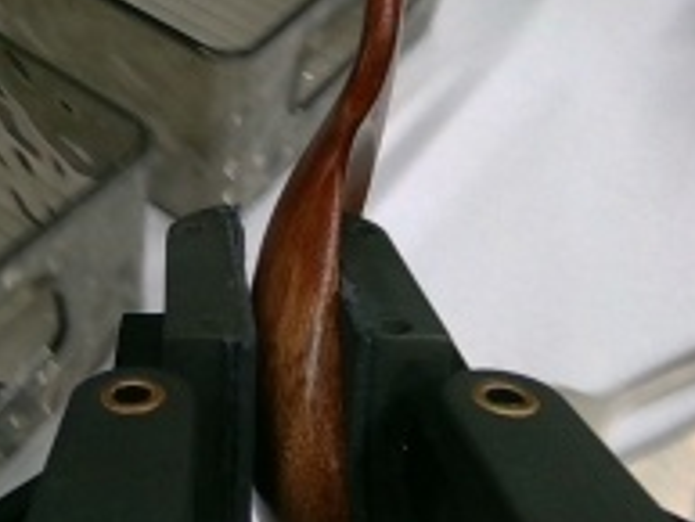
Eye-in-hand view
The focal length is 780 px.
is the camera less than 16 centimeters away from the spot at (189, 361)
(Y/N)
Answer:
Y
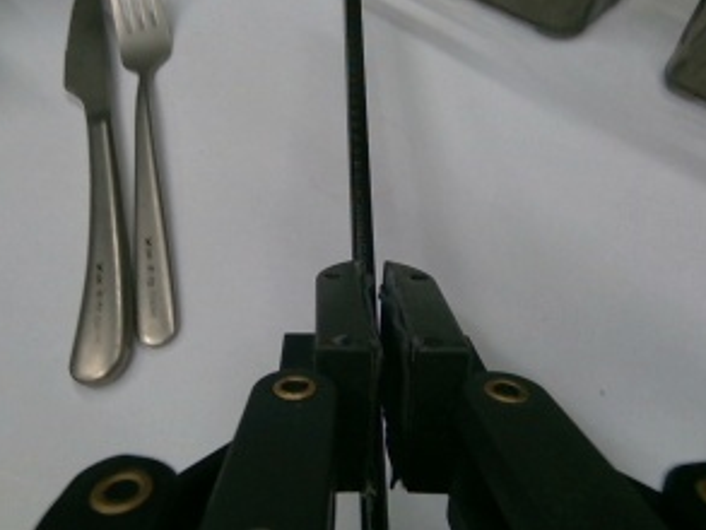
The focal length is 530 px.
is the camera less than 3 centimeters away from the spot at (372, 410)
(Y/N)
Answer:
N
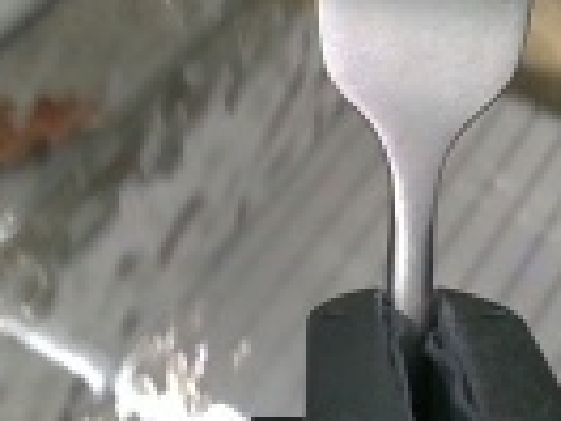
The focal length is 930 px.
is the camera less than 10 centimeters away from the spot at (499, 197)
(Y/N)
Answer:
N
